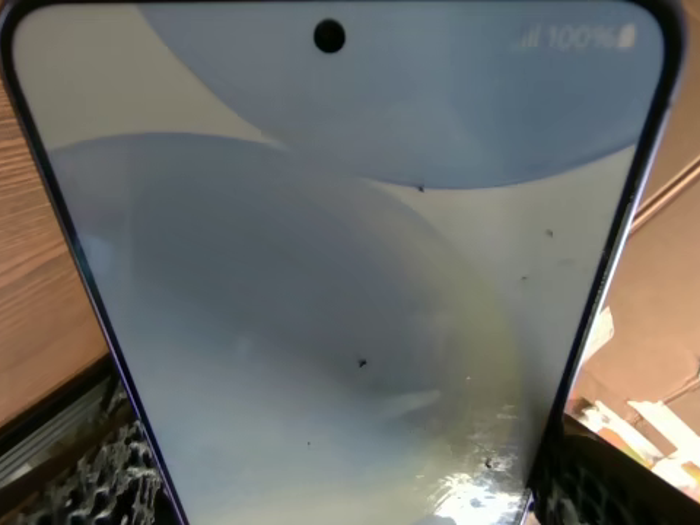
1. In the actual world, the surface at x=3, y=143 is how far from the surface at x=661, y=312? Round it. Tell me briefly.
Somewhere around 97 cm.
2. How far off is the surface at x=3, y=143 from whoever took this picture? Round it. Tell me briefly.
The depth is 19 cm.
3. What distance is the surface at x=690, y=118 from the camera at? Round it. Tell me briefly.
Close to 72 cm.
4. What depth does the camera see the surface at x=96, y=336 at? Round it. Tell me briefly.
Its depth is about 40 cm.
